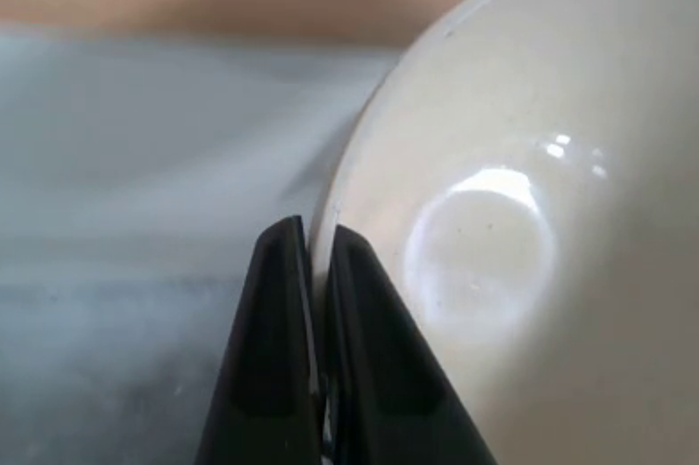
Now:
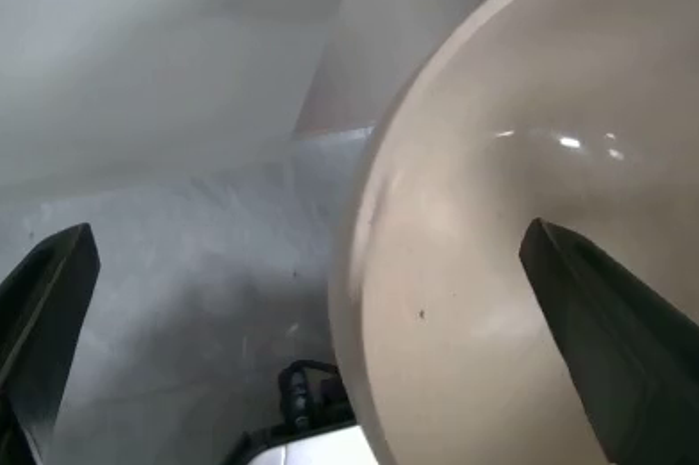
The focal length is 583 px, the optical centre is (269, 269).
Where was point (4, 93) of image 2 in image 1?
[117, 237]
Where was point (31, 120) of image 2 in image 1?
[117, 247]
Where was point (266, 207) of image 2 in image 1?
[225, 304]
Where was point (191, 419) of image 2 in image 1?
[146, 457]
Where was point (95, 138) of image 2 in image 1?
[143, 257]
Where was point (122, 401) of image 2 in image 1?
[94, 437]
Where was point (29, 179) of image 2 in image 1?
[81, 269]
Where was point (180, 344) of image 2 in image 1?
[146, 398]
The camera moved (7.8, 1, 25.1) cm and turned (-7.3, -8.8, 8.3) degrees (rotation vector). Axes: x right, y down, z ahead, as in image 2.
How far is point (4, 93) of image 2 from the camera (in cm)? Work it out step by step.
In image 1: (117, 237)
Lens distortion: small
Corrected for the turn = (117, 237) rotated by (7.3, 8.8, -8.3) degrees = (200, 179)
Parallax in x = 200 - 4 = 196 px
Pixels from centre = 200 - 269 = -69 px
Depth = (focal length * move right - pixels from centre * move ahead) / parallax = (583 * 7.8 - (-69) * 25.1) / 196 = (4547.4 - (-1731.9)) / 196 = 6279.3 / 196 = 32.0 cm
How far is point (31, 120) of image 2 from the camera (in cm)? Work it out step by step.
In image 1: (117, 247)
Lens distortion: small
Corrected for the turn = (117, 247) rotated by (7.3, 8.8, -8.3) degrees = (201, 189)
Parallax in x = 201 - 31 = 170 px
Pixels from centre = 201 - 269 = -68 px
Depth = (focal length * move right - pixels from centre * move ahead) / parallax = (583 * 7.8 - (-68) * 25.1) / 170 = (4547.4 - (-1706.8)) / 170 = 6254.2 / 170 = 36.8 cm
